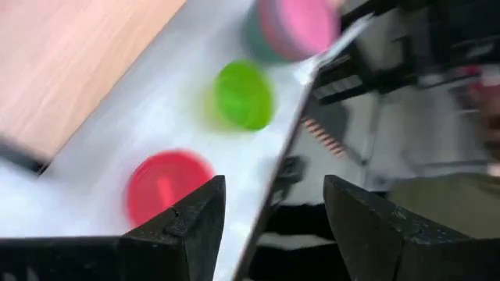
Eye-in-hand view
Edge to edge, the green bowl spans 4 inches.
The picture puts the green bowl at a depth of 19 inches.
